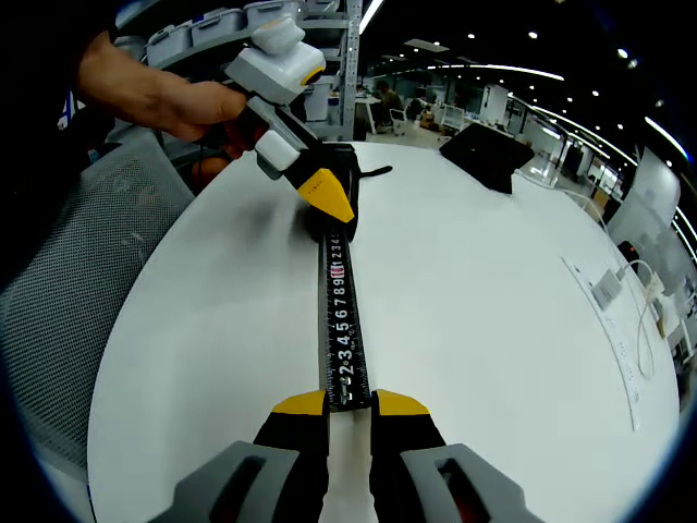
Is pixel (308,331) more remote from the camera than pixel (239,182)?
no
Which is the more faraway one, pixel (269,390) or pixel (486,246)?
pixel (486,246)
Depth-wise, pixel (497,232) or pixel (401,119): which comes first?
pixel (497,232)
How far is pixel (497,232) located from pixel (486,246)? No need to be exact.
~5 centimeters
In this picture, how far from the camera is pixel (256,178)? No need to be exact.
~34 centimeters
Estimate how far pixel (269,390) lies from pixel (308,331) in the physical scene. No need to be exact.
~5 centimeters
